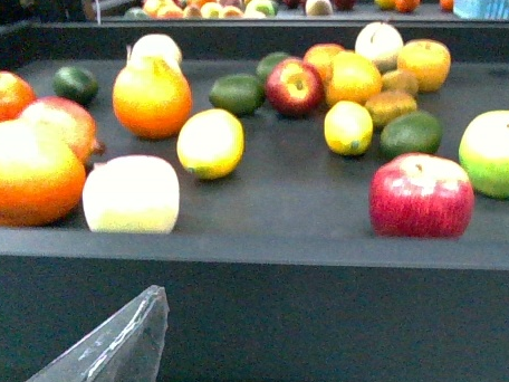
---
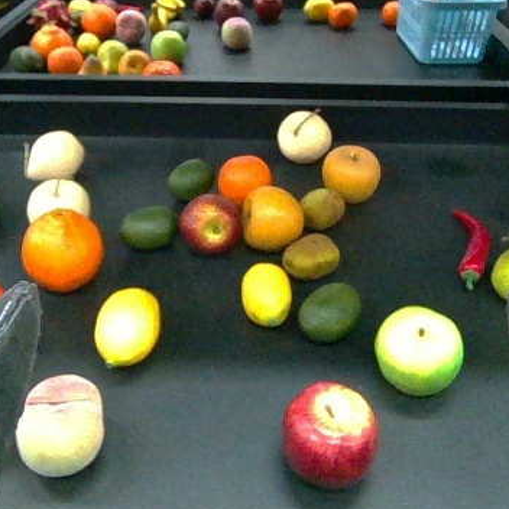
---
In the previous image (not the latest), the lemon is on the right.
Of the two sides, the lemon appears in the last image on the left.
